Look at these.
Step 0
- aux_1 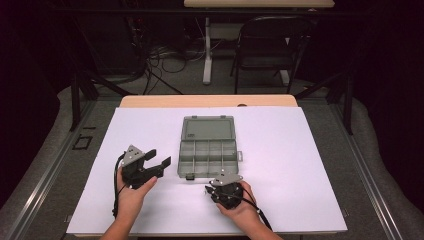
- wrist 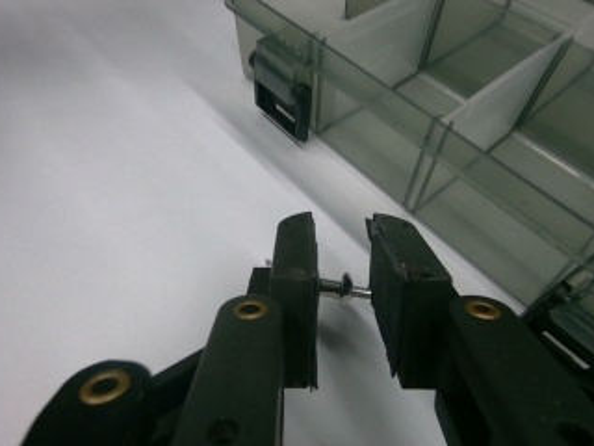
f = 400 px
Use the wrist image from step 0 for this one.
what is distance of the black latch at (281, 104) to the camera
14.6 cm.
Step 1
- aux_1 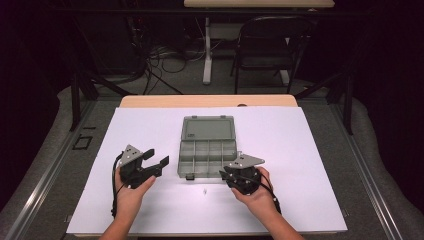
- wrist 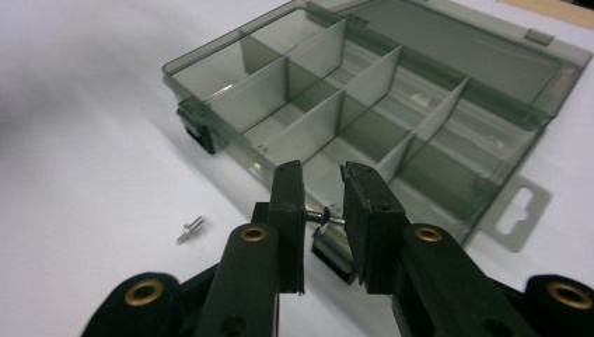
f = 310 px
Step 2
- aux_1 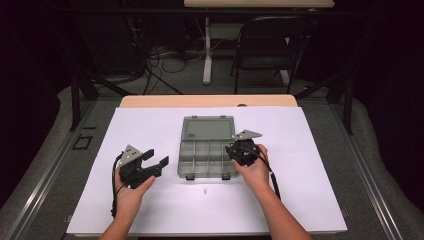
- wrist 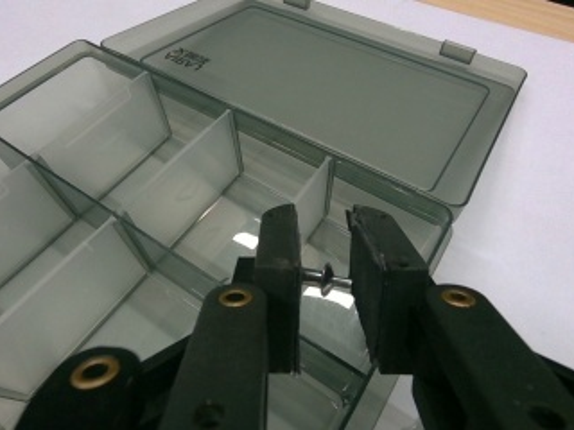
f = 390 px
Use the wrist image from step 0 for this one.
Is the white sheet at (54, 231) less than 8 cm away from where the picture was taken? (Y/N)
N.
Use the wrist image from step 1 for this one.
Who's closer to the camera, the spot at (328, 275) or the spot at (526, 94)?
The spot at (328, 275).
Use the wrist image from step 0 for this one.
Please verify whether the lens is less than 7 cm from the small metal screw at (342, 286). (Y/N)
N.
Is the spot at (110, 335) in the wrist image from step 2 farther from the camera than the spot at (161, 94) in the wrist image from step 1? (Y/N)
N.
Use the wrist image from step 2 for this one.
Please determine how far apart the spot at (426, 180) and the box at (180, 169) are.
11.3 cm.
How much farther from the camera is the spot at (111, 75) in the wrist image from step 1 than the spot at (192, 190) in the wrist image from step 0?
11.2 cm.
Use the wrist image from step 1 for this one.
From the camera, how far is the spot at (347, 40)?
23.7 cm.
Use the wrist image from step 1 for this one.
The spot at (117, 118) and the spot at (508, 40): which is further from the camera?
The spot at (508, 40).
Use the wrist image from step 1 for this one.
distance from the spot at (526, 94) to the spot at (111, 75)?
33.2 cm.
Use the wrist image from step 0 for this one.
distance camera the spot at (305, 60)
12.8 cm.
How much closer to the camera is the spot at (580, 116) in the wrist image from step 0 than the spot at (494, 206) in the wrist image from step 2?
4.9 cm.
